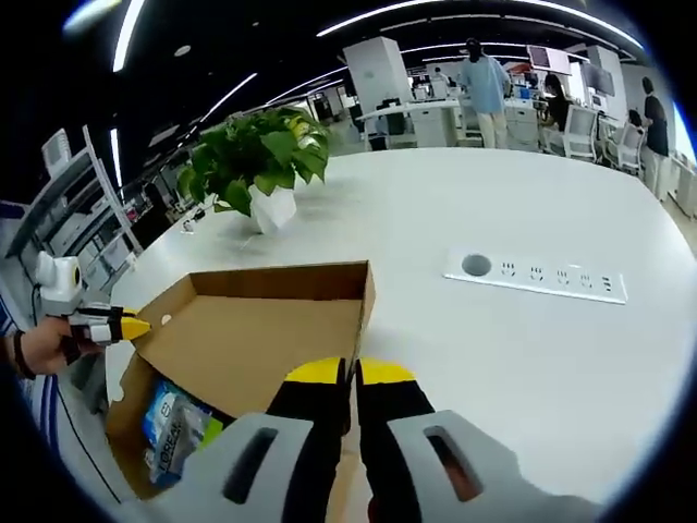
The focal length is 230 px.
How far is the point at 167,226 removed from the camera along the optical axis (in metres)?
2.049

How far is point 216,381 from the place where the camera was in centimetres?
15.5

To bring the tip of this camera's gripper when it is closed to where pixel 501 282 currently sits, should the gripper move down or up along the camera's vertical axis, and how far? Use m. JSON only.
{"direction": "up", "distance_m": 0.025}

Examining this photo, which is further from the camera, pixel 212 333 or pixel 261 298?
pixel 261 298

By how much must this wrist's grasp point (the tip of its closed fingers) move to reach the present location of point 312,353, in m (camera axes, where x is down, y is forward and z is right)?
(0.021, 0.044, -0.041)

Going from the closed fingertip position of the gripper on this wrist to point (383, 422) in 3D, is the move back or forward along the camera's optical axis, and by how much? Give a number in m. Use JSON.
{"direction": "back", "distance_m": 0.070}

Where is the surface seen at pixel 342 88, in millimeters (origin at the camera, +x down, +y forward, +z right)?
(-4223, 4613, -175)

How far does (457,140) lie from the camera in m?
2.466

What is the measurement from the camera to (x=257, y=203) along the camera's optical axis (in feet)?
1.546

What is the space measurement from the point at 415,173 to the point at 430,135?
2409 mm

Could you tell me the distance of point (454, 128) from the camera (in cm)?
246.9

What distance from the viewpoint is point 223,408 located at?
0.422ft

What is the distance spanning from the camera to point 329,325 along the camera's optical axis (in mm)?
197

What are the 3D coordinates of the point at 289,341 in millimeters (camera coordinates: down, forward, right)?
(74, 188, -53)

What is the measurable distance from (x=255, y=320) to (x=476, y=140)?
9.263 ft

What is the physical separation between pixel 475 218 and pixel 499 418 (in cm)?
31.2

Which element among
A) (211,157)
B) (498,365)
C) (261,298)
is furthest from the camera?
(211,157)

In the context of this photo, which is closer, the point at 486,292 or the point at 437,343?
the point at 437,343

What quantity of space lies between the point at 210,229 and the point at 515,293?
896mm

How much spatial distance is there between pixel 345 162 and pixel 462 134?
2.283m

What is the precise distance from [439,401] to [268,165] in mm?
457

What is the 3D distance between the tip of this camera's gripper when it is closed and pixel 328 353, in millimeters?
53

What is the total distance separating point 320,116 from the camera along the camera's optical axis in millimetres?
5088

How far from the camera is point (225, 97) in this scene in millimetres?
4102

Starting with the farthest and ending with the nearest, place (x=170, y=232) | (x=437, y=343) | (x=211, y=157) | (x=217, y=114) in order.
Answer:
(x=217, y=114), (x=170, y=232), (x=211, y=157), (x=437, y=343)

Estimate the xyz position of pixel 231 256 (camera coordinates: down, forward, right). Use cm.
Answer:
(-0.3, 50.2, -28.4)
